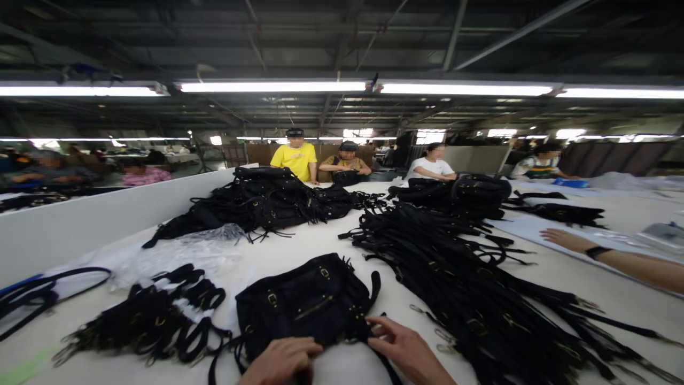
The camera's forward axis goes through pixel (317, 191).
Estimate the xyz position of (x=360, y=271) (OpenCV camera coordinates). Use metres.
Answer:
(0.144, 0.357, 0.579)

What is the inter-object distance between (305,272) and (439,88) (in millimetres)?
1613

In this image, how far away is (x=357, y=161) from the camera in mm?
1860

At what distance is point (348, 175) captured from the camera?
1657 millimetres

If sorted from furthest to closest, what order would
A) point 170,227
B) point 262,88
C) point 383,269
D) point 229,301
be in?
1. point 262,88
2. point 170,227
3. point 383,269
4. point 229,301

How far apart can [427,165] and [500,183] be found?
110.3 centimetres

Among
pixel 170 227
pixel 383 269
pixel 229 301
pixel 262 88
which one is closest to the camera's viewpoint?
pixel 229 301

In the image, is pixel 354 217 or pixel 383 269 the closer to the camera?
pixel 383 269

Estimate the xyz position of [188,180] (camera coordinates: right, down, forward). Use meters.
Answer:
(-0.771, -0.093, 1.027)

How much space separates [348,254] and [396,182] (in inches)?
53.19

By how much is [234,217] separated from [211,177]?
500 mm

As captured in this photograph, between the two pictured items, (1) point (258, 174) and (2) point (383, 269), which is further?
(1) point (258, 174)

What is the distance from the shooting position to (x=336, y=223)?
3.107ft

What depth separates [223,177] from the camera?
3.877 feet

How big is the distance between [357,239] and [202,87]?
1.44 m

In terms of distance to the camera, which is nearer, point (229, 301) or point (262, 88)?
point (229, 301)

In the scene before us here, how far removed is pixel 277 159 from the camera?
1.85m

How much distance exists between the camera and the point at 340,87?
3.510ft

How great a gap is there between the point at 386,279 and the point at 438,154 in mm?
2093

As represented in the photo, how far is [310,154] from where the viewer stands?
1.79m

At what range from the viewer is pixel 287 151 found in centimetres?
176.9

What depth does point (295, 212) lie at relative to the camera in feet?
3.02

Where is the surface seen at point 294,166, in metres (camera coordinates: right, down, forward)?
(-0.243, -0.357, 1.832)
